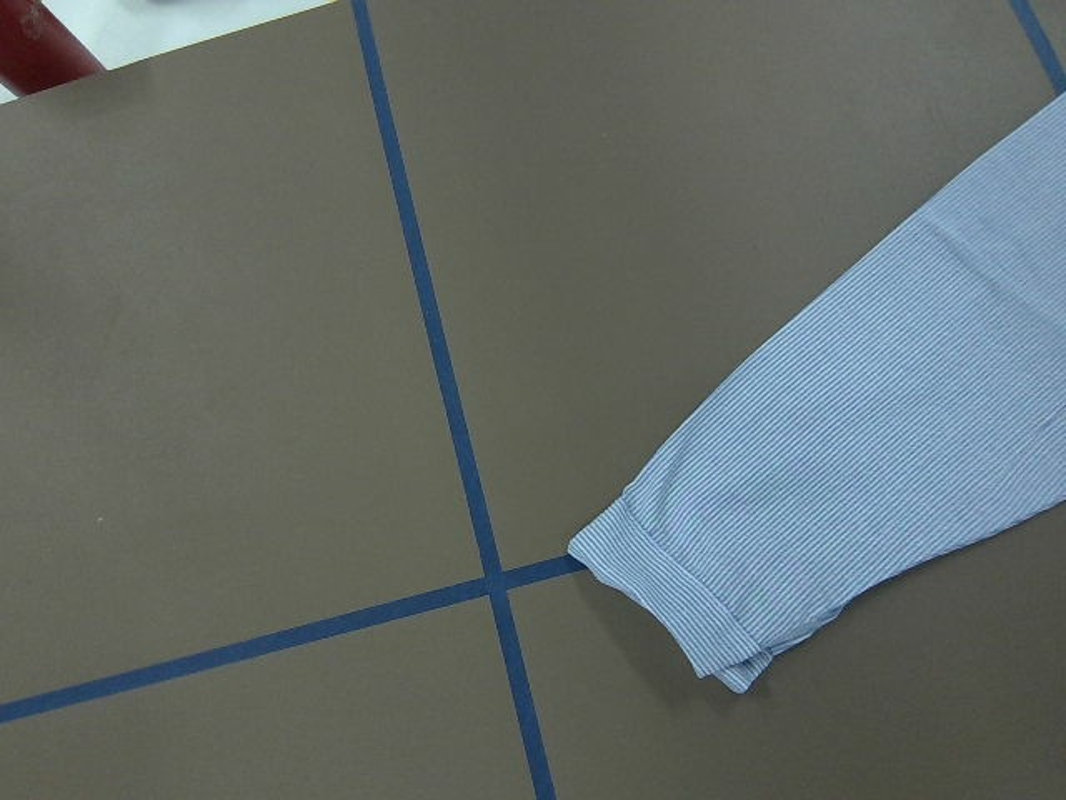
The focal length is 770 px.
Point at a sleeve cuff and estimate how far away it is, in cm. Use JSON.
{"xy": [617, 549], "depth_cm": 41.4}
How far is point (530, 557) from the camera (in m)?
0.43
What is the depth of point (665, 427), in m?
0.44
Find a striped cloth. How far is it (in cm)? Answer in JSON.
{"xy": [890, 432], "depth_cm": 42.2}
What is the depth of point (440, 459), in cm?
44.3
